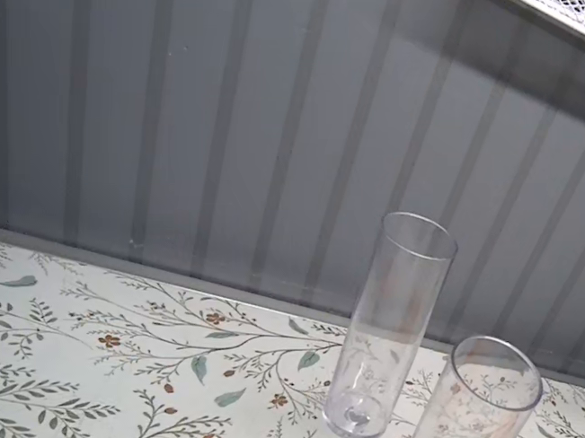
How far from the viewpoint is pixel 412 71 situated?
580mm

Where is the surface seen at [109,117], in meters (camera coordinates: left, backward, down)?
(0.147, -0.639, -0.076)

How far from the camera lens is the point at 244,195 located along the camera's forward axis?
0.657 m

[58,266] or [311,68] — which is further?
[58,266]

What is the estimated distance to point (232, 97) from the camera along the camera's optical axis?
0.614 m

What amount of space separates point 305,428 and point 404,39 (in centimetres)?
33.2

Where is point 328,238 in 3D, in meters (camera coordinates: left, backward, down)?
(-0.041, -0.669, 0.020)

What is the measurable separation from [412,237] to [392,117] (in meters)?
0.267

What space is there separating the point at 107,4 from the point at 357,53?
196 millimetres

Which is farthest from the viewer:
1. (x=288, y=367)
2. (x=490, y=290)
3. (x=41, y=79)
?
(x=490, y=290)

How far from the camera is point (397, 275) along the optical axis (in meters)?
0.332

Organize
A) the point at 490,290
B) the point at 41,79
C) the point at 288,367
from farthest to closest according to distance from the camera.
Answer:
the point at 490,290
the point at 41,79
the point at 288,367

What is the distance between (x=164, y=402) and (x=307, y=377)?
0.127m

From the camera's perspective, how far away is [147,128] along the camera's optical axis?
0.639 metres

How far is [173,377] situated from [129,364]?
0.034 meters

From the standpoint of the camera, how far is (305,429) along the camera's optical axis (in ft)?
1.735

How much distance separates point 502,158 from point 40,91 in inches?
16.07

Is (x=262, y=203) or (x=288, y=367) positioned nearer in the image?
(x=288, y=367)

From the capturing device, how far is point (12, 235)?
67.5cm

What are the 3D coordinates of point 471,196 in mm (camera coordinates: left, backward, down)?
(-185, -627, -25)

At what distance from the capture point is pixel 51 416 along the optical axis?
0.496m

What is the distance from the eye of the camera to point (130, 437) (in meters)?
0.491
